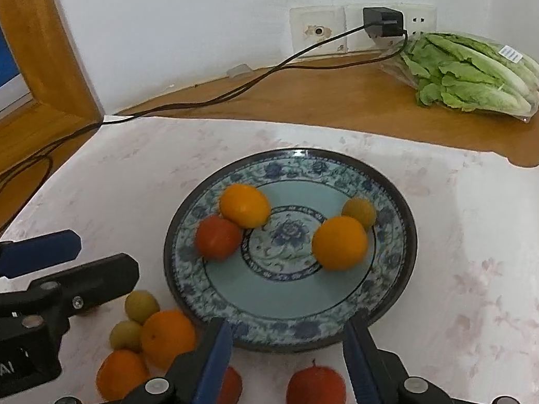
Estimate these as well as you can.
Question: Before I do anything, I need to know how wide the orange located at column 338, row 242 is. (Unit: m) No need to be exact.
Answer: 0.03 metres

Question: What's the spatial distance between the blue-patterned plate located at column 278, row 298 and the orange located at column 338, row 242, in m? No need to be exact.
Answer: 0.05 metres

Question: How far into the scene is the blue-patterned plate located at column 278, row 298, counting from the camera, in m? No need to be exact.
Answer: 0.20 metres

